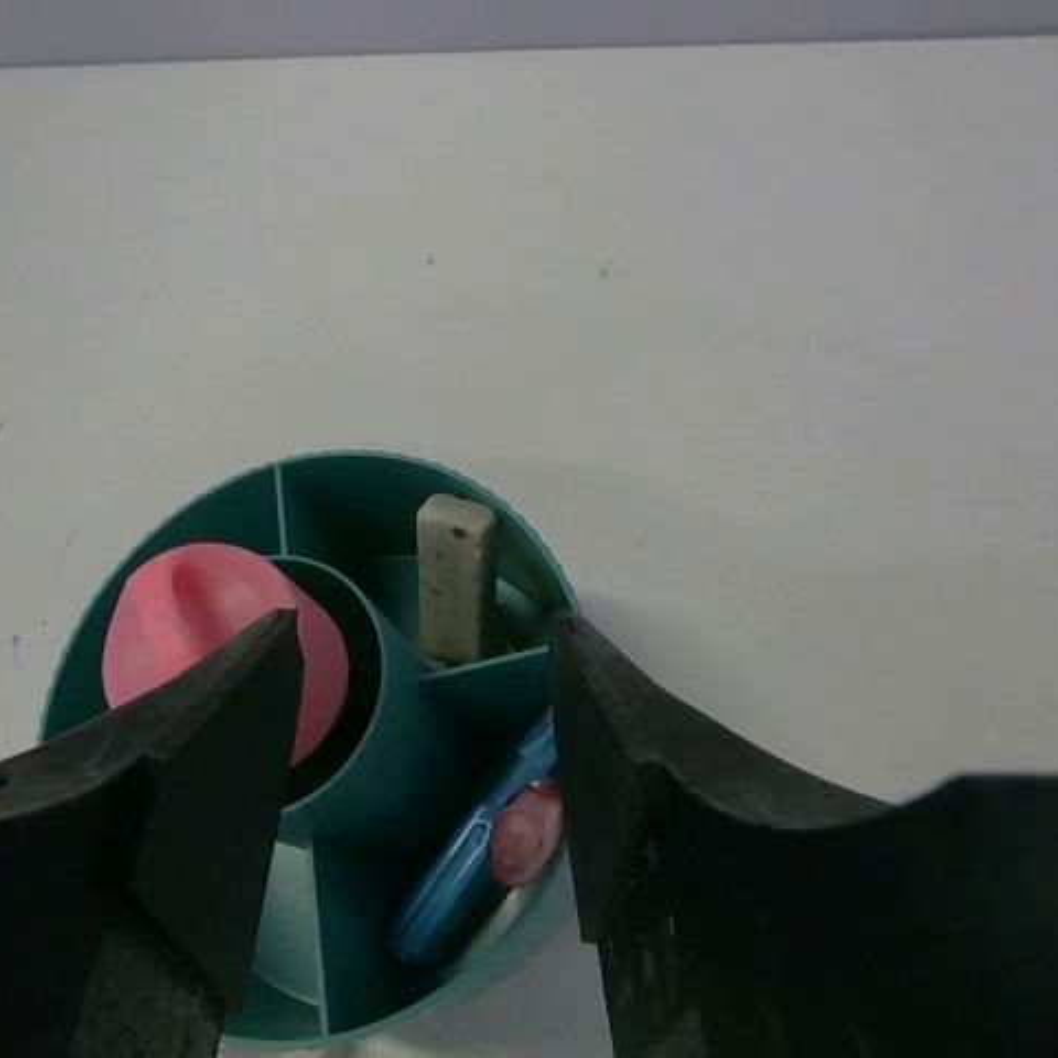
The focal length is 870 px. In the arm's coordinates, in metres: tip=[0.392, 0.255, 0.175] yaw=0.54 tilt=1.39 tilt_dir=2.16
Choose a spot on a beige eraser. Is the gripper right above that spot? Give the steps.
Beige eraser: at (452, 574)
Going straight down, the gripper lands at: (518, 751)
Offset right in the picture ≈ -0.015 m
Offset up in the picture ≈ 0.047 m
Picture right, in the arm's axes = (cos(yaw), sin(yaw)) = (cos(0.54), sin(0.54)) = (0.858, 0.514)
Picture up, in the arm's axes = (-sin(yaw), cos(yaw)) = (-0.514, 0.858)
Move = offset right × picture right + offset up × picture up = -0.015 × (0.858, 0.514) + 0.047 × (-0.514, 0.858) = (-0.037, 0.033) m
New position = tip + move = (0.392, 0.255) + (-0.037, 0.033) = (0.355, 0.288) m
Length of the move = √((-0.037)² + 0.033²) = 0.050 m
Lined up (within 0.02 m)? 0.050 ≥ 0.02, so no
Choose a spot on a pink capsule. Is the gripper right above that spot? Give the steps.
Pink capsule: at (530, 834)
Going straight down, the gripper lands at: (518, 751)
Offset right in the picture ≈ 0.009 m
Offset up in the picture ≈ -0.025 m
Picture right, in the arm's axes = (cos(yaw), sin(yaw)) = (cos(0.54), sin(0.54)) = (0.858, 0.514)
Picture up, in the arm's axes = (-sin(yaw), cos(yaw)) = (-0.514, 0.858)
Move = offset right × picture right + offset up × picture up = 0.009 × (0.858, 0.514) + (-0.025) × (-0.514, 0.858) = (0.021, -0.017) m
New position = tip + move = (0.392, 0.255) + (0.021, -0.017) = (0.413, 0.238) m
Length of the move = √(0.021² + (-0.017)²) = 0.027 m
Lined up (within 0.02 m)? 0.027 ≥ 0.02, so no
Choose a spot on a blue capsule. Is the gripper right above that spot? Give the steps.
Blue capsule: at (470, 871)
Going straight down, the gripper lands at: (518, 751)
Offset right in the picture ≈ -0.014 m
Offset up in the picture ≈ -0.027 m
Picture right, in the arm's axes = (cos(yaw), sin(yaw)) = (cos(0.54), sin(0.54)) = (0.858, 0.514)
Picture up, in the arm's axes = (-sin(yaw), cos(yaw)) = (-0.514, 0.858)
Move = offset right × picture right + offset up × picture up = -0.014 × (0.858, 0.514) + (-0.027) × (-0.514, 0.858) = (0.002, -0.030) m
New position = tip + move = (0.392, 0.255) + (0.002, -0.030) = (0.394, 0.225) m
Length of the move = √(0.002² + (-0.030)²) = 0.030 m
Lined up (within 0.02 m)? 0.030 ≥ 0.02, so no
